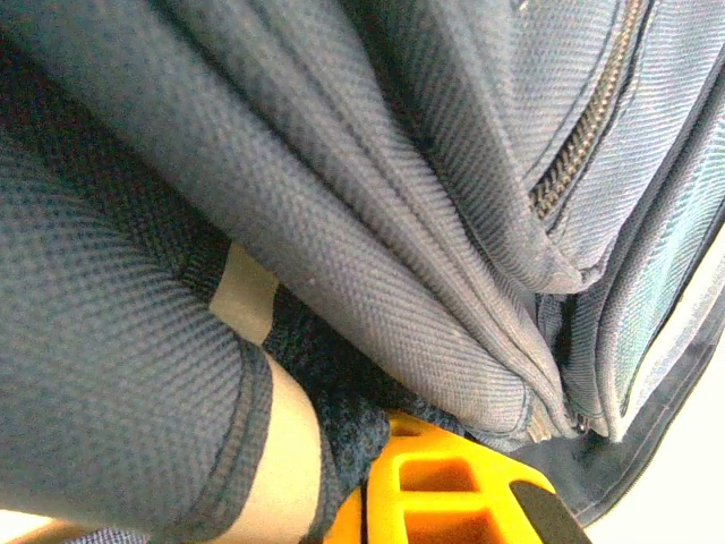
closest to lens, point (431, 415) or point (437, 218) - point (437, 218)
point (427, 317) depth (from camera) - 7.2 centimeters
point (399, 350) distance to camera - 7.2 centimeters
